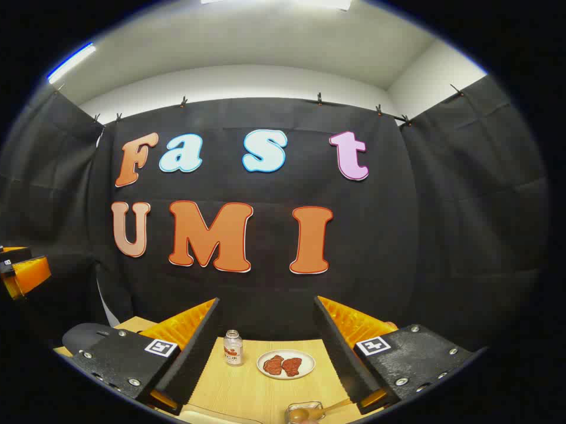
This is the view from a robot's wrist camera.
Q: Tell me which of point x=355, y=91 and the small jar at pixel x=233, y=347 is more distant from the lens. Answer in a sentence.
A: Point x=355, y=91 lies farther out.
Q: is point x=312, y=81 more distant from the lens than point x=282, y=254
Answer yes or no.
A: yes
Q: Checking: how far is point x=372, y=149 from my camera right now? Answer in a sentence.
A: The camera is 826 millimeters from point x=372, y=149.
